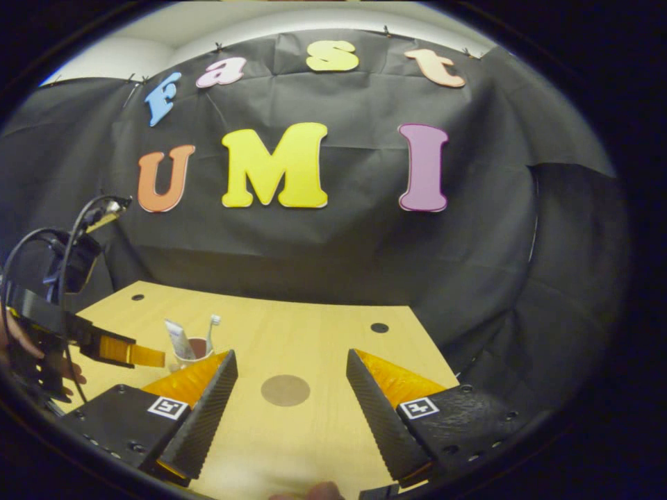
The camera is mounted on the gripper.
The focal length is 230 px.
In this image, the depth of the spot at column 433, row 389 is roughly 3 in.
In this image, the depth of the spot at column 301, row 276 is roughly 28 in.
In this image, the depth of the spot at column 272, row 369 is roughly 15 in.
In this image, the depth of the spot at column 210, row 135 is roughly 24 in.
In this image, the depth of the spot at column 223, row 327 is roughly 20 in.
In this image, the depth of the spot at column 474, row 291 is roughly 26 in.
